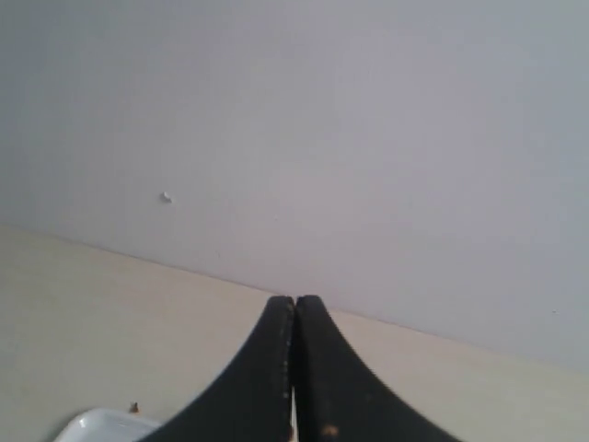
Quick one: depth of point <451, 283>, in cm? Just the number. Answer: 59.6
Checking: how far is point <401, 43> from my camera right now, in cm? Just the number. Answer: 48.9
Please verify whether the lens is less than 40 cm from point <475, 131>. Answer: no
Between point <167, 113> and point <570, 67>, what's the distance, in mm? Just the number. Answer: 478
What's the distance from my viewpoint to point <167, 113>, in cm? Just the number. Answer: 62.3
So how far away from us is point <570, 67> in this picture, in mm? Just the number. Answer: 451
